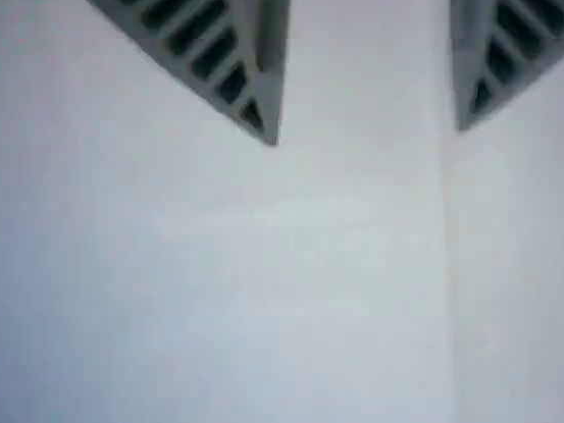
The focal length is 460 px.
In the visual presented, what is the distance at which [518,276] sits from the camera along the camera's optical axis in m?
0.16

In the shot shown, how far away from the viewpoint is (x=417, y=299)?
0.17m

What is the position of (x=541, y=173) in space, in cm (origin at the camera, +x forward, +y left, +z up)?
(17.3, -9.8, 1.4)

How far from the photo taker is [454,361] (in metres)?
0.16

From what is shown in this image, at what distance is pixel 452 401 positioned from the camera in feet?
0.50

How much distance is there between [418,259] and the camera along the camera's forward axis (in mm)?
171

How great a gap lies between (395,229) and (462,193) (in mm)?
29

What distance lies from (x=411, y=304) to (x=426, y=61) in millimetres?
106

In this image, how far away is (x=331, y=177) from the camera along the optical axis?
0.629 feet

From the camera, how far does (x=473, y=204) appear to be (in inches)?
6.84

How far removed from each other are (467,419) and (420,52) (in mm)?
148

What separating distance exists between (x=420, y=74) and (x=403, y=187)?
53 mm

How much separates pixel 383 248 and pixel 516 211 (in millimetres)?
50

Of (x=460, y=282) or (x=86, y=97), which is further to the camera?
(x=86, y=97)

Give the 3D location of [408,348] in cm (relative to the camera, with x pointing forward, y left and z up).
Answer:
(16.1, -4.5, -4.8)

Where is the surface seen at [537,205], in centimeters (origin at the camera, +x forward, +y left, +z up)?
(16.9, -9.5, 0.2)

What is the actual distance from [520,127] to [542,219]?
3.9 centimetres

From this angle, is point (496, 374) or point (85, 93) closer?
point (496, 374)

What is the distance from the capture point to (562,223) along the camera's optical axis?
165 mm

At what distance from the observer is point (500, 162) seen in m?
0.18

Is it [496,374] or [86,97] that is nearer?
[496,374]
